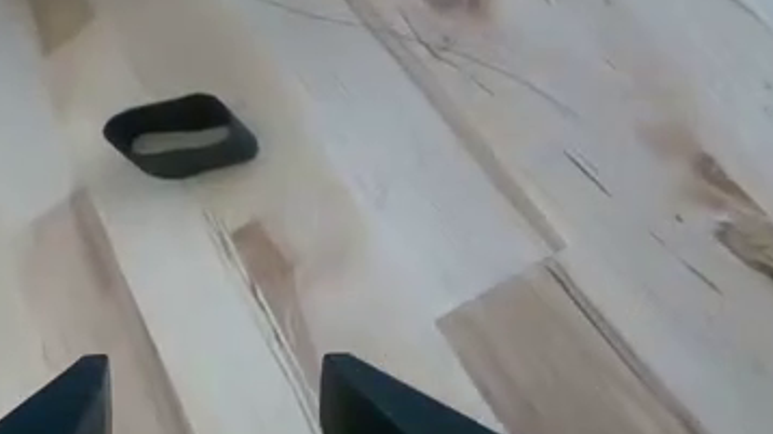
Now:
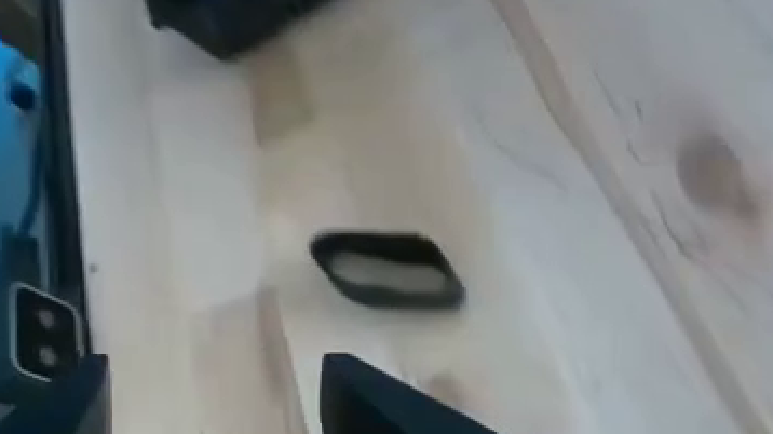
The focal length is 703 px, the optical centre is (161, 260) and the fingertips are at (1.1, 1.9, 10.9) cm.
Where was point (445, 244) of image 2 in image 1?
[226, 97]
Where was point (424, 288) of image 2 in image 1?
[214, 140]
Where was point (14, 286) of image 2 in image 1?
out of view
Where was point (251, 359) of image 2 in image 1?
[76, 259]
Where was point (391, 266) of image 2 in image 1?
[187, 134]
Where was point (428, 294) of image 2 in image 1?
[219, 144]
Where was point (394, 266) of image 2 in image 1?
[189, 134]
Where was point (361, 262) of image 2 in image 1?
[159, 138]
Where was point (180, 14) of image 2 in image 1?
out of view
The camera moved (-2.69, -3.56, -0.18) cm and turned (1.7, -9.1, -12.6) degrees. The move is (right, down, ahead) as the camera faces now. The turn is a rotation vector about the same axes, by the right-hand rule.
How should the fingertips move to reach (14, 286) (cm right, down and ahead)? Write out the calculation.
In image 1: out of view, so can't triangulate
Depth ≈ 30.3 cm
Right of the camera = (x - centre x) × depth / focal length = (14 - 161) × 30.3 / 703 = -6.3 cm
Down from the camera = (y - centre y) × depth / focal length = (286 - 260) × 30.3 / 703 = 1.1 cm
From the fingertips = (right, down, depth) - fingertips = (-6.3, 1.1, 30.3) - (1.1, 1.9, 10.9) = (-7.4, -0.8, 19.4) cm
Would the fingertips close on that exact spot? no
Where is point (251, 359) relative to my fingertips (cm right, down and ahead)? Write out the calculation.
In image 1: (76, 259)
Lens distortion: small
Corrected for the turn = (76, 259) rotated by (-1.7, 9.1, 12.6) degrees = (187, 273)
Disparity in y = 273 - 359 = -86 px
Pixels from centre = 273 - 260 = 13 px
Depth = (focal length × move down - pixels from centre × move ahead) / disparity = (703 × (-3.56) - 13 × (-0.18)) / (-86) = (-2502.68 - (-2.34)) / (-86) = -2500.34 / (-86) = 29.1 cm
Right of the camera = (x - centre x) × depth / focal length = (251 - 161) × 29.1 / 703 = 3.7 cm
Down from the camera = (y - centre y) × depth / focal length = (359 - 260) × 29.1 / 703 = 4.1 cm
From the fingertips = (right, down, depth) - fingertips = (3.7, 4.1, 29.1) - (1.1, 1.9, 10.9) = (2.6, 2.2, 18.2) cm
Would the fingertips close on that exact spot? no
